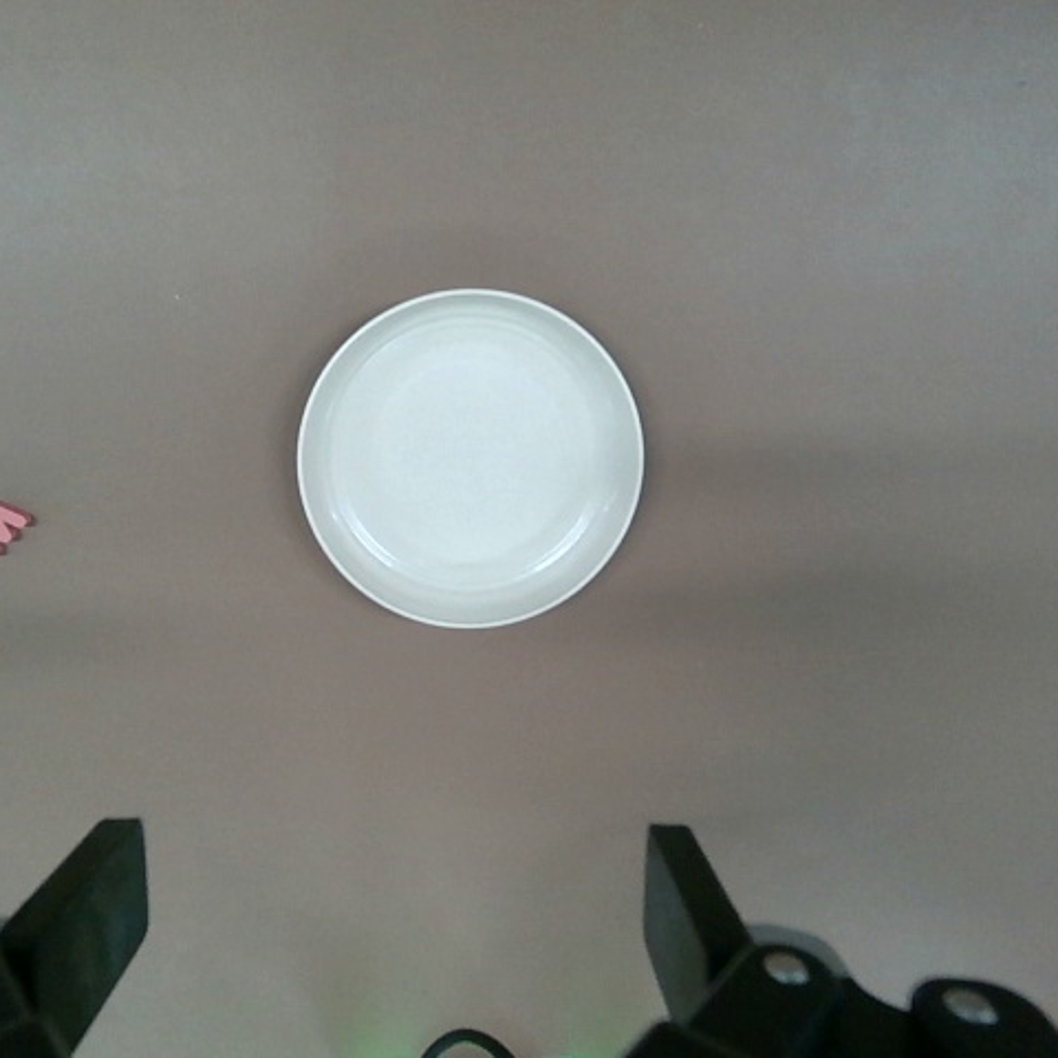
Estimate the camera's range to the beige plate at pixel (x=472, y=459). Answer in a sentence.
The beige plate at pixel (x=472, y=459) lies at roughly 50.6cm from the camera.

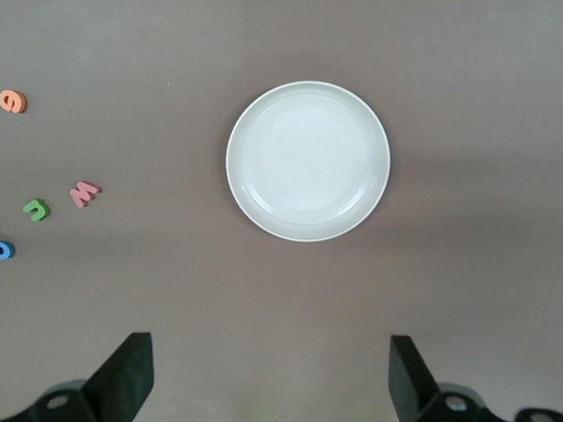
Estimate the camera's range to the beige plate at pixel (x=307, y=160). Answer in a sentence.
The beige plate at pixel (x=307, y=160) lies at roughly 50.6cm from the camera.

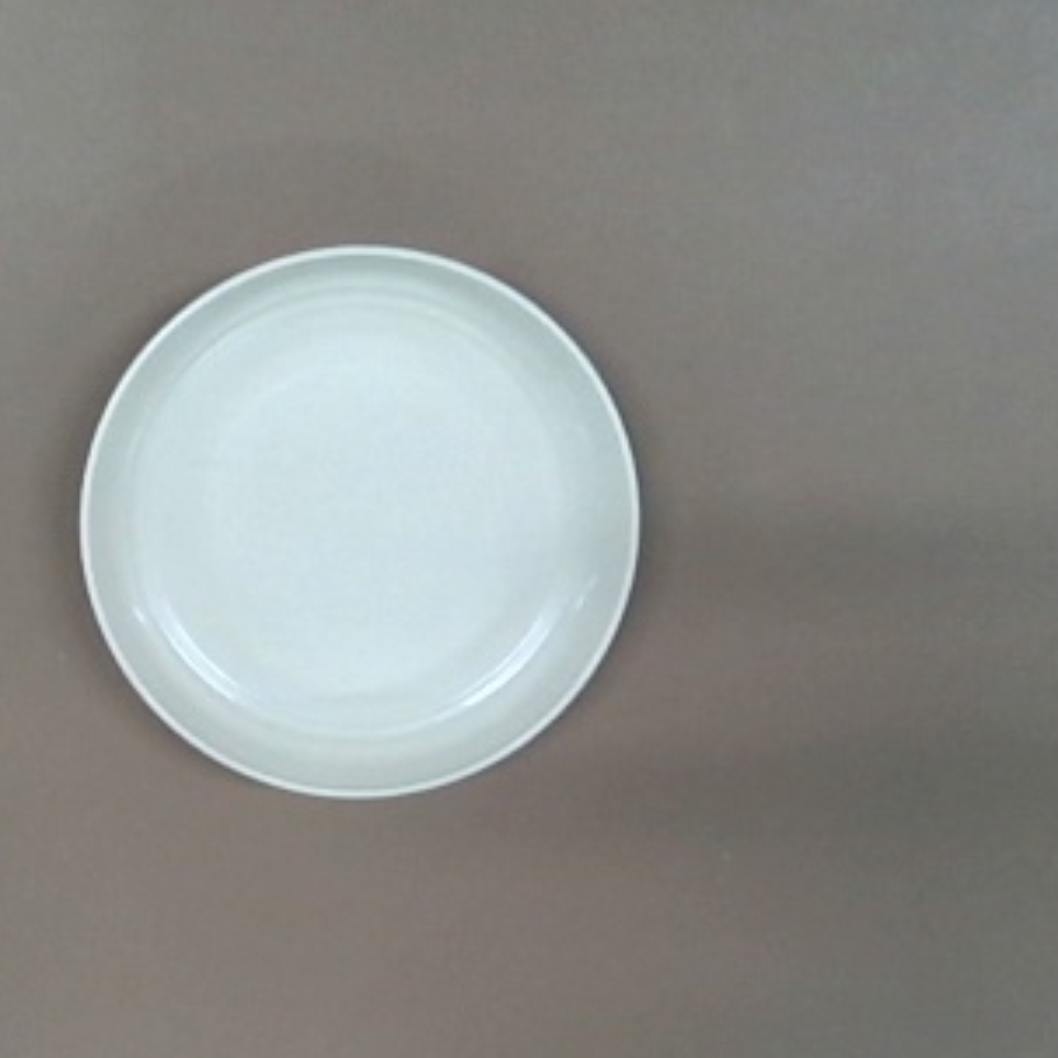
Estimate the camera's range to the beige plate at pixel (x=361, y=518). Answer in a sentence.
The beige plate at pixel (x=361, y=518) lies at roughly 49.6cm from the camera.

